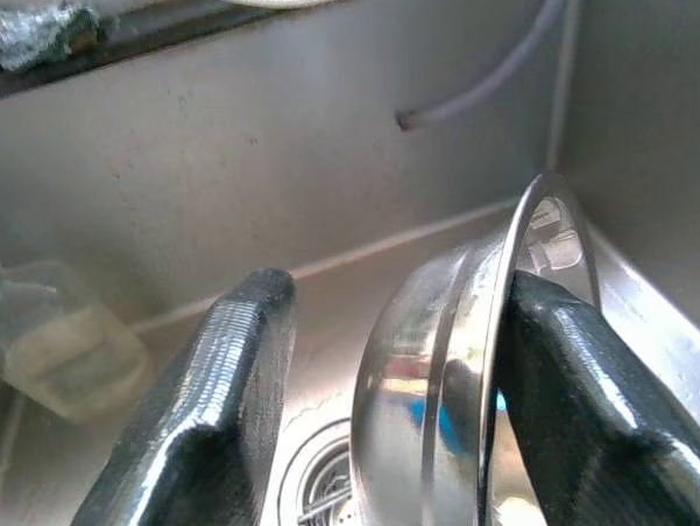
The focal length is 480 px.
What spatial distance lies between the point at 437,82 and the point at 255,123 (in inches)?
5.32

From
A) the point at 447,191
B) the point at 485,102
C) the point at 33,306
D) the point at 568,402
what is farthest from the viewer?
the point at 447,191

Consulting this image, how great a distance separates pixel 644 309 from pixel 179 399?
0.372 meters

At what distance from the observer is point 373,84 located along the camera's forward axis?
1.070 ft

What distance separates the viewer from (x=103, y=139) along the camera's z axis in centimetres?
30.4

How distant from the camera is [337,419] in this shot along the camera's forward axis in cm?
34.5

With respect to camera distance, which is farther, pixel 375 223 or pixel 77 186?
pixel 375 223

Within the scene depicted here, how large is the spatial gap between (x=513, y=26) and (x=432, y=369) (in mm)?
314

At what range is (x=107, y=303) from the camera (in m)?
0.378

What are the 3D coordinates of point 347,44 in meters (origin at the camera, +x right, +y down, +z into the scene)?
(-0.002, -0.143, 0.303)

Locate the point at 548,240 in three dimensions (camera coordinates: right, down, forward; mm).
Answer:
(65, -7, 152)

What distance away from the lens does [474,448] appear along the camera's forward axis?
7.5 centimetres

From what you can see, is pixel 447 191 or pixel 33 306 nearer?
pixel 33 306

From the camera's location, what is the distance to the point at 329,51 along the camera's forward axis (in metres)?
0.303

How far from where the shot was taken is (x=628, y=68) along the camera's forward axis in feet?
0.960

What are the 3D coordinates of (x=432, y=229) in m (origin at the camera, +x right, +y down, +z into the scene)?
(0.076, -0.031, 0.432)

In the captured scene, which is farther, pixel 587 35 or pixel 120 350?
pixel 120 350

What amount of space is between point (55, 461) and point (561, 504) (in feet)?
1.312

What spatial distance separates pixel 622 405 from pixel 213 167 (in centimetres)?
32.3

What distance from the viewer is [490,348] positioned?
0.247 ft

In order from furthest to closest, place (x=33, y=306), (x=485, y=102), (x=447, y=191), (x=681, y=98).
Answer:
(x=447, y=191) > (x=485, y=102) > (x=33, y=306) > (x=681, y=98)

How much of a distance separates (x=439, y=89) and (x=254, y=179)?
6.07 inches

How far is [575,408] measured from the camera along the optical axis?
63mm
